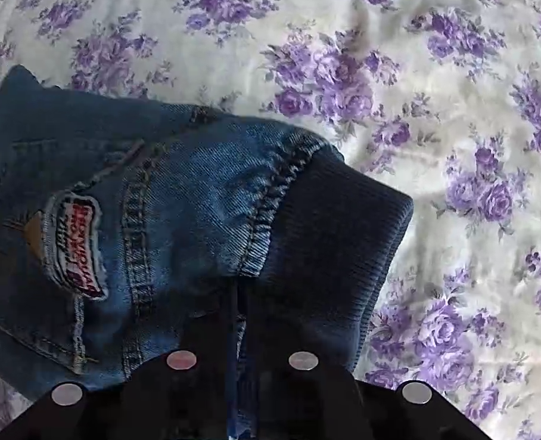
Operator: Along the viewing direction, how far away is pixel (382, 241)?
Robot: 108 mm
Operator: Camera-to-pixel (359, 176) range?
Robot: 118 mm
Operator: Need the closer of pixel (134, 171) and pixel (354, 83) to the camera.
Robot: pixel (134, 171)
Operator: Measure the straight-line distance from pixel (473, 62) to pixel (359, 176).
Robot: 142 mm
Operator: How far into the scene is pixel (540, 60), counting from the camera?
Robot: 176 mm
Operator: What is the distance between the camera and pixel (390, 364)?
Robot: 165 mm
Operator: How far away does pixel (473, 62) sit from the point where this was shot?
Robot: 184 mm
